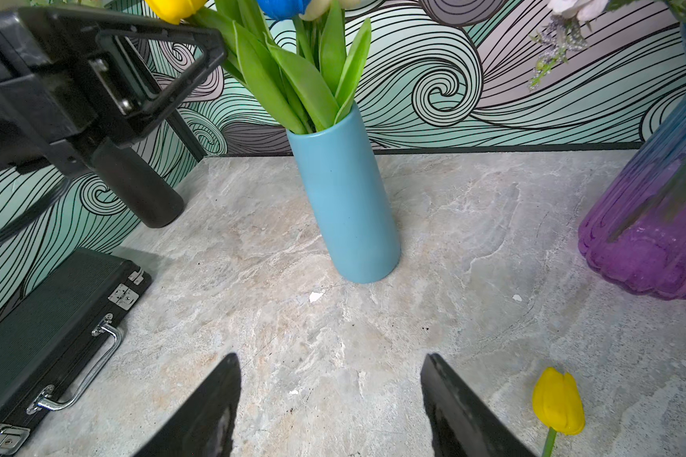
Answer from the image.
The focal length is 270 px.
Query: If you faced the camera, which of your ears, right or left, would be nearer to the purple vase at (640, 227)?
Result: left
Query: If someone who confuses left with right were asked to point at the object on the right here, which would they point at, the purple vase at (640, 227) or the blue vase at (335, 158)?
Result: the blue vase
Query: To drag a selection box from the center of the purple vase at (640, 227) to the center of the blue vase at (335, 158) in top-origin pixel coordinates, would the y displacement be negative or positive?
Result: negative
